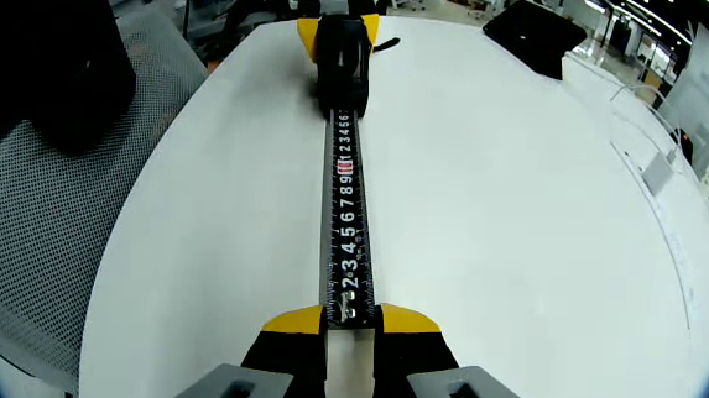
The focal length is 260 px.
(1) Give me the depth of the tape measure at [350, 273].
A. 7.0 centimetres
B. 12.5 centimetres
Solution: B. 12.5 centimetres
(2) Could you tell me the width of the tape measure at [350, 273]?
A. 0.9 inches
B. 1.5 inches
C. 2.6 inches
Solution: A. 0.9 inches
